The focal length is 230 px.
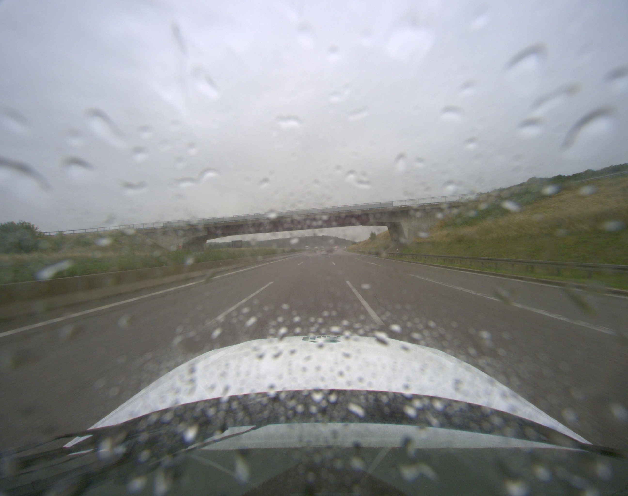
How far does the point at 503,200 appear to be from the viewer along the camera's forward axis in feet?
108

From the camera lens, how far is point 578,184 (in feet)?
92.9

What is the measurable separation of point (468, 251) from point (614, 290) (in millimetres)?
16057

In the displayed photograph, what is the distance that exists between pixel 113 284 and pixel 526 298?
520 inches

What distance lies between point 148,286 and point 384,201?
40.0m

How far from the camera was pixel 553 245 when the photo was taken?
15.1 meters

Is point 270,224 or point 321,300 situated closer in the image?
point 321,300

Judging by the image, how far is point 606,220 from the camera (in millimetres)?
13480

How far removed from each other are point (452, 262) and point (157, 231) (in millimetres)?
55181

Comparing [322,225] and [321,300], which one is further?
[322,225]

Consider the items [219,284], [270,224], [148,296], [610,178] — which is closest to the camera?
[148,296]

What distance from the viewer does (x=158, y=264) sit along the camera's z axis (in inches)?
456

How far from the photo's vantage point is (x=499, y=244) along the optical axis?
19.8m

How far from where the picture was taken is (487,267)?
15.8m

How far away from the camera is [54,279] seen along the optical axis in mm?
6987

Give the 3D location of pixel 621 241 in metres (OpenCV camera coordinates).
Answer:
(15.04, -0.23, 11.66)

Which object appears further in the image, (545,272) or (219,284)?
(545,272)

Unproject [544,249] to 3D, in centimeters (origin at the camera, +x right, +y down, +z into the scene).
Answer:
(1481, 16, 1538)

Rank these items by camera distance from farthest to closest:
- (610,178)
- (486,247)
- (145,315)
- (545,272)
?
1. (610,178)
2. (486,247)
3. (545,272)
4. (145,315)

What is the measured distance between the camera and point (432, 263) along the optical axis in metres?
21.1

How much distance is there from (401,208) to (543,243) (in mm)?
27750

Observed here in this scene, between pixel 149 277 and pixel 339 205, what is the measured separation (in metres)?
37.6

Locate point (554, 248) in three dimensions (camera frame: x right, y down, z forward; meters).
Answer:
(14.70, 0.14, 14.62)
